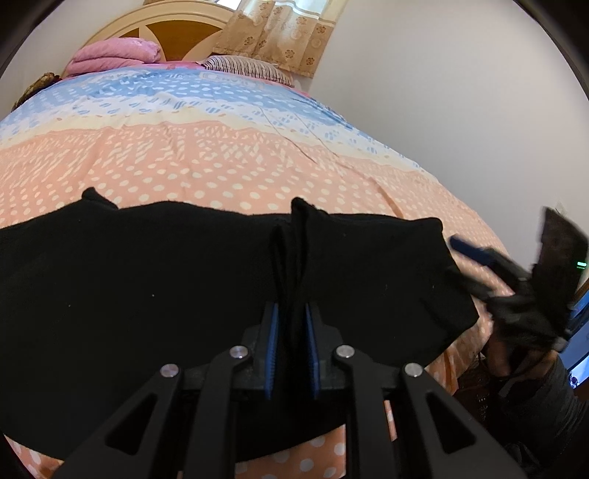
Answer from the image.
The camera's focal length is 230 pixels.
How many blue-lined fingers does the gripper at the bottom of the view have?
It has two blue-lined fingers.

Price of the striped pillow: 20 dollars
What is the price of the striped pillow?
20 dollars

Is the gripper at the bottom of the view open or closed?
It is partly open, with a gap between its two fingers.

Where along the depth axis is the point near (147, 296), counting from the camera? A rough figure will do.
4 inches

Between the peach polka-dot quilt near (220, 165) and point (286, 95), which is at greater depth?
point (286, 95)

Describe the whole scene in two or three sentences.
A black piece of clothing or cloth is spread over a bed with a peach, cream and blue patterned cover. A gripper reaches in from the bottom of the view, and another black gripping device is held at the right. Pink bedding, a striped pillow, a wooden headboard and a patterned curtain are in the background.

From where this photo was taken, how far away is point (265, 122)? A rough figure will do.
16 inches

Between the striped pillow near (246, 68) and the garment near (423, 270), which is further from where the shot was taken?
the striped pillow

